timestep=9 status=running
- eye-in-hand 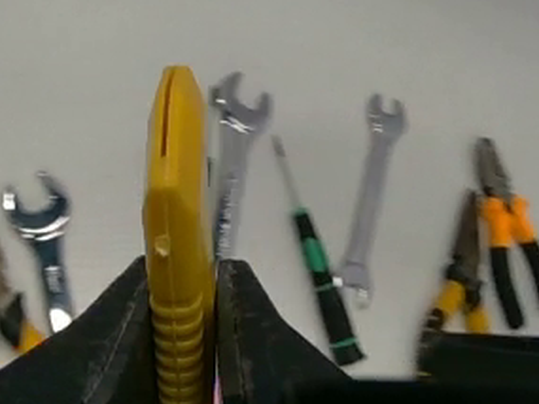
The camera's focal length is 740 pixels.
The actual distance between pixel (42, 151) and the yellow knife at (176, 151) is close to 291 mm.
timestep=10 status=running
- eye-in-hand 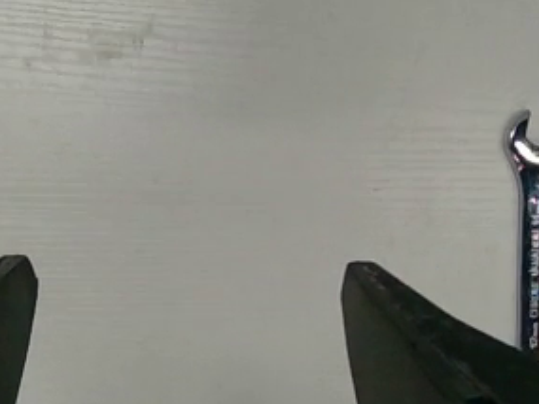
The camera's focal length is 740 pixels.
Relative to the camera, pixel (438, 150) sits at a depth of 349 mm.
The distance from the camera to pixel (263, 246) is 337 mm.
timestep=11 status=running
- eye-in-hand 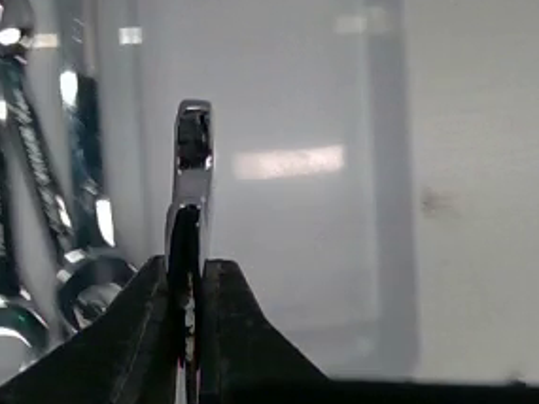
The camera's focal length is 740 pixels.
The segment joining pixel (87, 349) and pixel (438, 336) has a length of 271 mm.
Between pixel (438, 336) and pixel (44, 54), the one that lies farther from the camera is pixel (438, 336).
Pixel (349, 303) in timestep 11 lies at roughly 327 mm from the camera.
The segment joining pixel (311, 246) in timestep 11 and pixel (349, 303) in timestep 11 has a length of 31 mm.
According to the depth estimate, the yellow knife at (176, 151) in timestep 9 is 103 mm from the camera.
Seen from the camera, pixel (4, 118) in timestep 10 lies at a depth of 318 mm.
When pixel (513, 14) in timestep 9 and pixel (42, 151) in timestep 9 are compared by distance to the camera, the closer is pixel (42, 151) in timestep 9.
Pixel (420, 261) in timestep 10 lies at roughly 348 mm from the camera.
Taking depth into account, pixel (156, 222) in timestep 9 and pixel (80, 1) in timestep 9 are 340 mm apart.
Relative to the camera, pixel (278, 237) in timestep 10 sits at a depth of 338 mm.
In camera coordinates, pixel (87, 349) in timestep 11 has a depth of 94 mm.
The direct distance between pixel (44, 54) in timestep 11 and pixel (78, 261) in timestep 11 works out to 82 mm.
